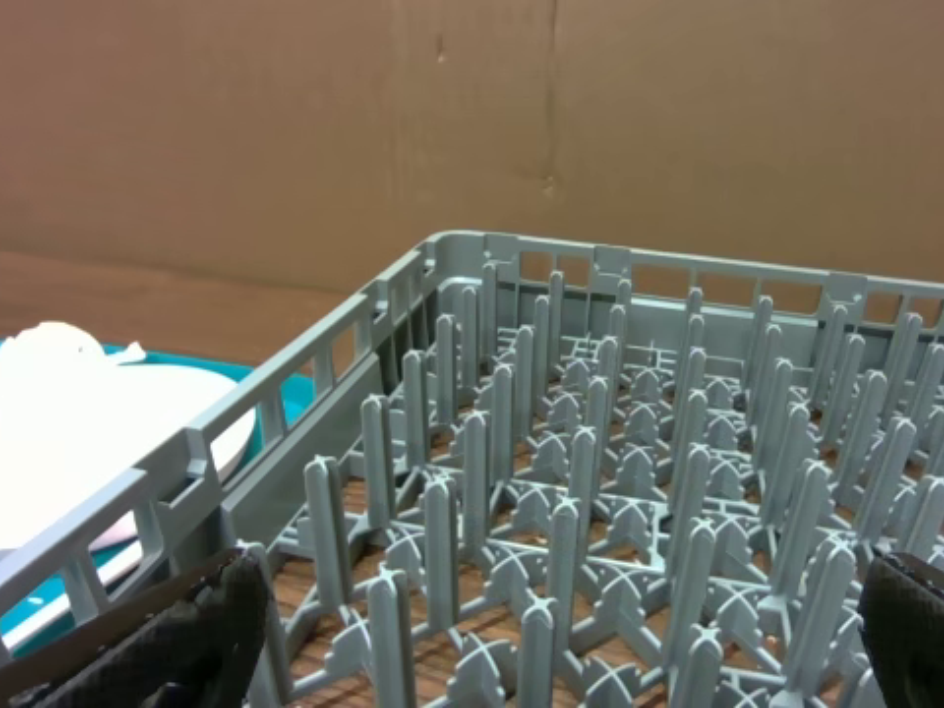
(1) can u tell if the round white plate at pixel column 38, row 443 is left or right of gripper
Tell me briefly.
Solution: Left, as far as I can tell.
(2) In the approach direction, what's the distance between the fingertips and the round white plate at pixel column 38, row 443? Tell me briefly.
Solution: Around 0.253 m forward.
